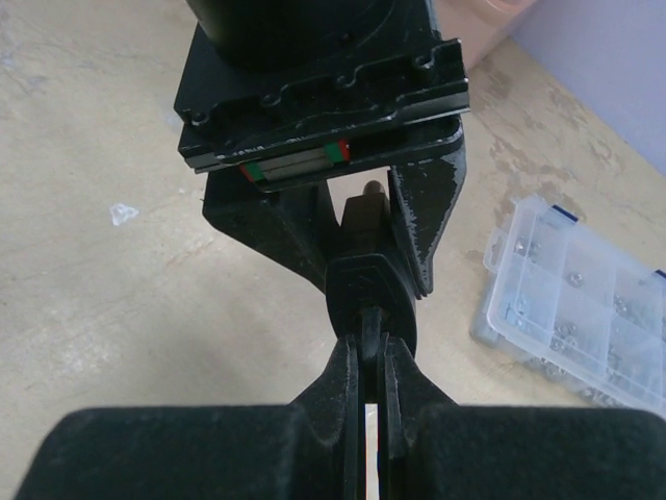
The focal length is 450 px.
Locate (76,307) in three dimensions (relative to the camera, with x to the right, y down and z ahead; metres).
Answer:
(-0.150, 0.034, 0.280)

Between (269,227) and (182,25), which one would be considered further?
(182,25)

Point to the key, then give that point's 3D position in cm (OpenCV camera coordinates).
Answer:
[372, 342], at (1.1, 2.6, 12.9)

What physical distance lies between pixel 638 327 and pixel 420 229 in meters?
0.31

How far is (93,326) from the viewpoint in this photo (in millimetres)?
278

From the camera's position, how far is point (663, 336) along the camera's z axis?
13.64 inches

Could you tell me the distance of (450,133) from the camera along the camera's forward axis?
11.5 cm

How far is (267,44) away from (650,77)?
56.2cm

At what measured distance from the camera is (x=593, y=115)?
0.55 m

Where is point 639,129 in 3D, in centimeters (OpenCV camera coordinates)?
(38.7, -15.3, 53.2)

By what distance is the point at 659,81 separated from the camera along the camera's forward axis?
1.611ft

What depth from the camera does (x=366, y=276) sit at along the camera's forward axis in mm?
149

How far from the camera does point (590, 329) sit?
329 mm

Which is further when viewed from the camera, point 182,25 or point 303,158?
point 182,25

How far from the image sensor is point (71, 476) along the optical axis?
33mm

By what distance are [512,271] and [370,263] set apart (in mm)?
228

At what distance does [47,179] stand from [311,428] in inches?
13.20

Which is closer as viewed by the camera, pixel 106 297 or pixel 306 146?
pixel 306 146
